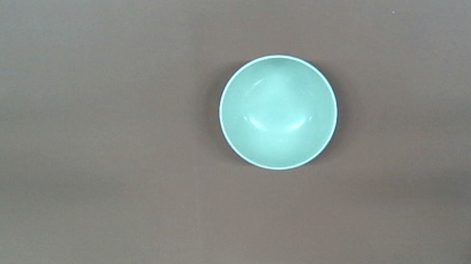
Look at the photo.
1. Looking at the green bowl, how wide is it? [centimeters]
13.7 cm
